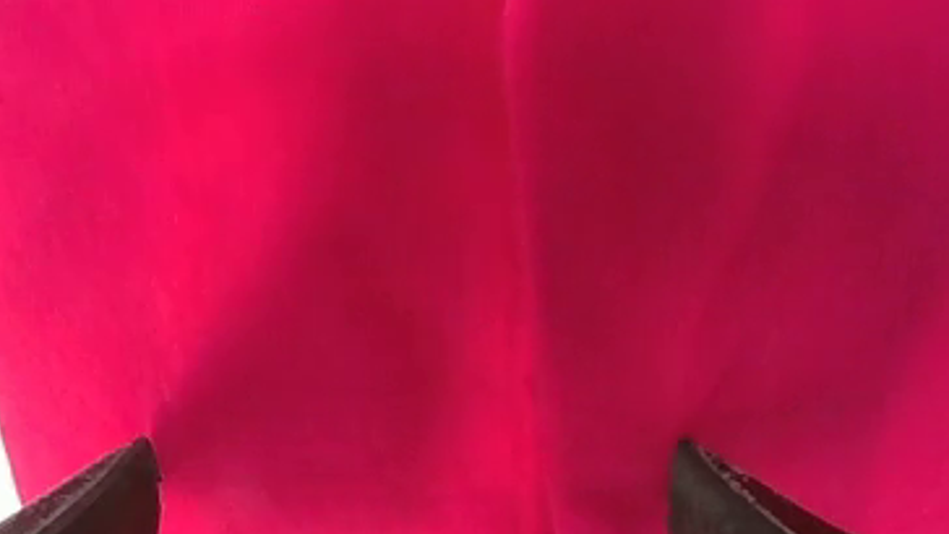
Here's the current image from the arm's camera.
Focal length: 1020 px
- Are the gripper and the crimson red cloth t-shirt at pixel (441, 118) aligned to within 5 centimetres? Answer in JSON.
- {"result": true}
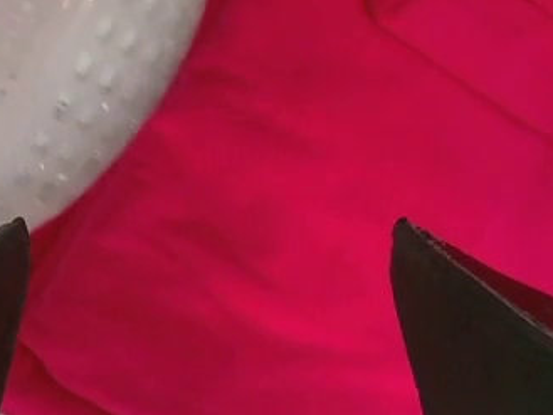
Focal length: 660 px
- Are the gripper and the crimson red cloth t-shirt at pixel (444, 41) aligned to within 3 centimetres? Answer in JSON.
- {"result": false}
